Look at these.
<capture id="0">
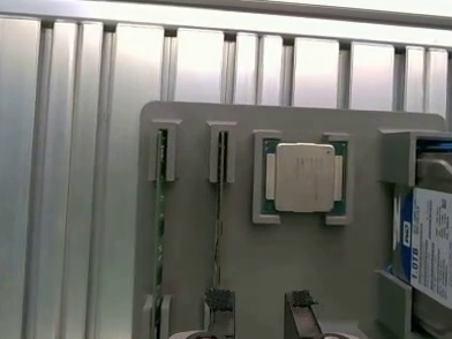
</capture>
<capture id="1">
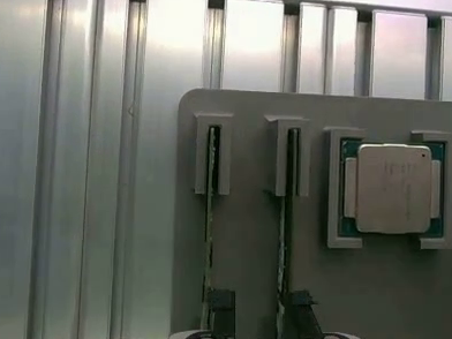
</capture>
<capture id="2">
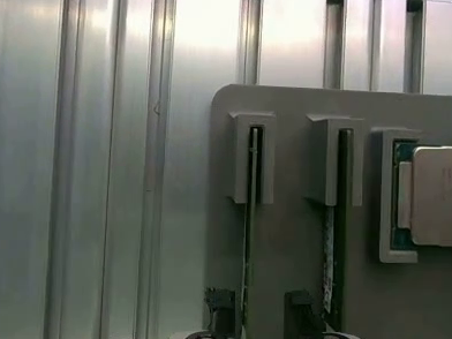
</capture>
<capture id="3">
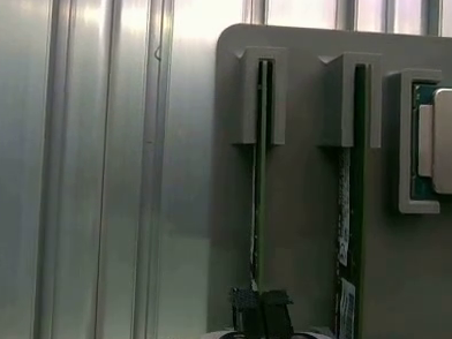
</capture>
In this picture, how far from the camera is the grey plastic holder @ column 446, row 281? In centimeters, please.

19.4

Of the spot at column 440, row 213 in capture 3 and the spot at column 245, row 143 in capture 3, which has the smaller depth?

spot at column 245, row 143 in capture 3

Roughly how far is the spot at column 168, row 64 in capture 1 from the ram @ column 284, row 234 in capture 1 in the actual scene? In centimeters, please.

10.1

